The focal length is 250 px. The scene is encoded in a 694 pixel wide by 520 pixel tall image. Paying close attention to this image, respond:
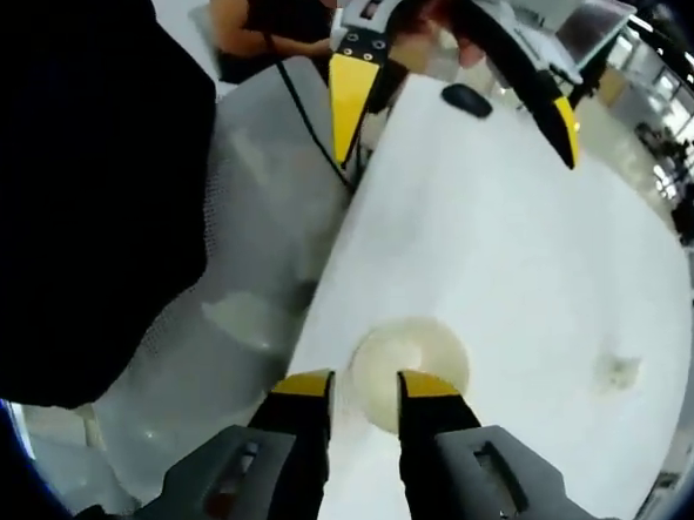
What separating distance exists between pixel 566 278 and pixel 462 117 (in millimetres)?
312

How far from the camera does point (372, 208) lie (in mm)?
292

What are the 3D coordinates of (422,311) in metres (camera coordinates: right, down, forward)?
(0.077, 0.054, 0.247)

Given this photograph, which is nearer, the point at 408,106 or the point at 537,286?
the point at 537,286

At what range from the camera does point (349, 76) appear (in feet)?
0.265

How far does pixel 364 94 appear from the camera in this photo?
3.26 inches

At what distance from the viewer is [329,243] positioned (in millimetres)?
304

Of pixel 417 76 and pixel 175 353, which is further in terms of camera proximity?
pixel 417 76

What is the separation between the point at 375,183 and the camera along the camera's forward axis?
305mm

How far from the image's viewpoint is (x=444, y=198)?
0.960 feet

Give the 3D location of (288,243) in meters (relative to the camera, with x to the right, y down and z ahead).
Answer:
(-0.061, -0.017, 0.255)

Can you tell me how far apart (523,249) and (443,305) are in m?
0.140

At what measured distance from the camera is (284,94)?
197mm

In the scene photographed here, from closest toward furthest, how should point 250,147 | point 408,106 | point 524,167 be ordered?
1. point 250,147
2. point 524,167
3. point 408,106

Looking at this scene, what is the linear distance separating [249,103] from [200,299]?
17.4 centimetres

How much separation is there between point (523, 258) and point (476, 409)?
191 millimetres

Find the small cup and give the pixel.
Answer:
[618,369]

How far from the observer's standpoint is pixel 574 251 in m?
0.257

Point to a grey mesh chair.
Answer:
(244, 270)
